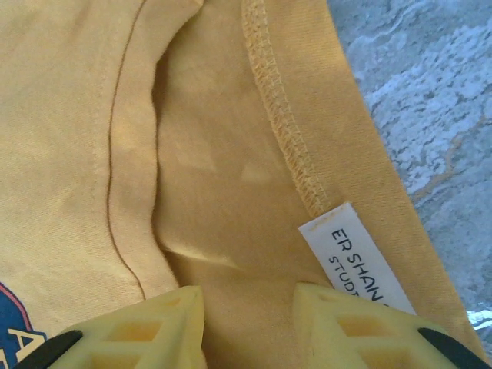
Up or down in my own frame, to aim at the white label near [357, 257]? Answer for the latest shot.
Up
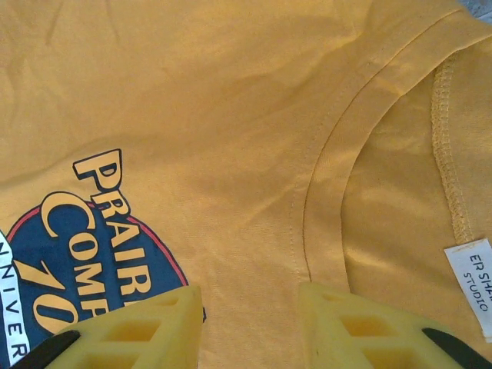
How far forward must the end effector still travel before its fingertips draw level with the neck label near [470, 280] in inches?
1.1 in
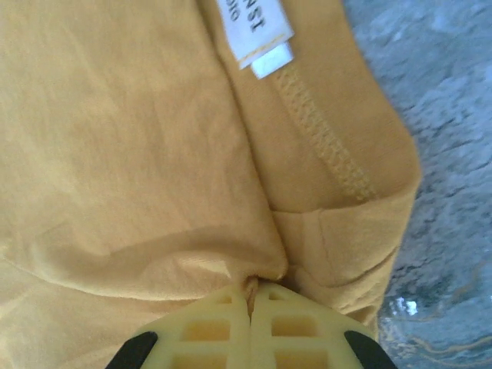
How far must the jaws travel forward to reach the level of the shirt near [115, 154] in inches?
1.4 in
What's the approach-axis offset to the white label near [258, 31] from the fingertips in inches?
0.8 in
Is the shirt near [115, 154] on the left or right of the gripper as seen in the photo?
Left
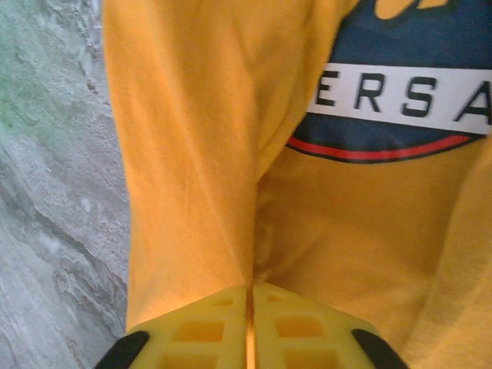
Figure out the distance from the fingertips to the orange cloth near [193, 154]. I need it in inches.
2.3 in
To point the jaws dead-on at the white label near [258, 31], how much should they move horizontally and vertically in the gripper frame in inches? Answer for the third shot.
Right 0.1 in / up 3.0 in
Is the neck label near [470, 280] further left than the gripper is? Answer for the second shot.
No
